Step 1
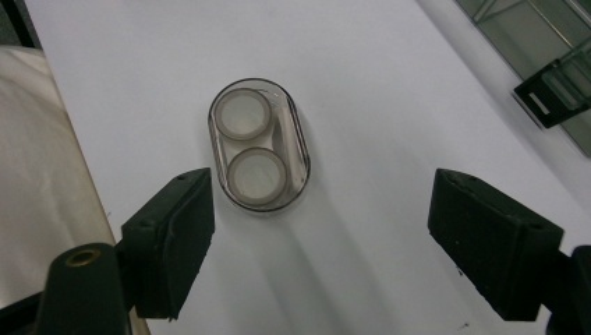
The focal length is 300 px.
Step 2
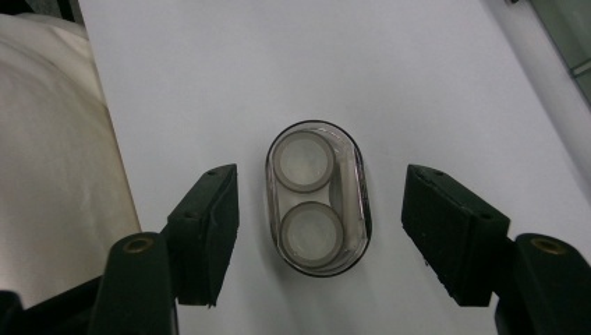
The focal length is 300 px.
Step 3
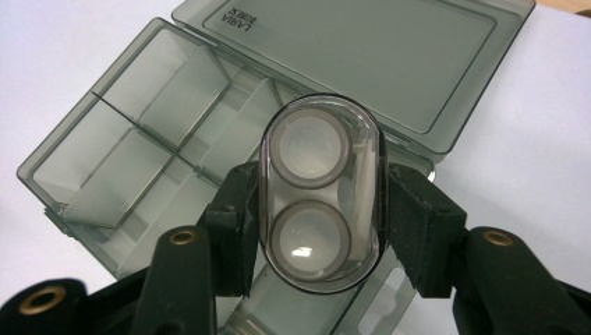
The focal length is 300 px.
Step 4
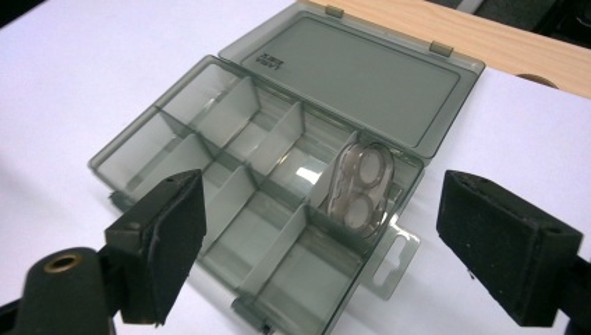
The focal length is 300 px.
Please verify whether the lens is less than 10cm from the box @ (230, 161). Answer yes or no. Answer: no
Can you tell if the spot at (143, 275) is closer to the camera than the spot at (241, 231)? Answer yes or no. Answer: yes
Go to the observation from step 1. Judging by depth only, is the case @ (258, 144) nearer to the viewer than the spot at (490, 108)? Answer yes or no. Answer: yes
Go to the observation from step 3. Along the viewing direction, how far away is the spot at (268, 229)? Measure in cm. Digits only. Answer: 8.9
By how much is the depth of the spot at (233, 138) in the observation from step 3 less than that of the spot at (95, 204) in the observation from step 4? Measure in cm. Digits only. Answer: 7.6
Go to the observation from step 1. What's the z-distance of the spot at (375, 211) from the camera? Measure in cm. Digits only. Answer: 14.5
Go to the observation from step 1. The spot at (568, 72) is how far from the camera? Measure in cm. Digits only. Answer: 13.6
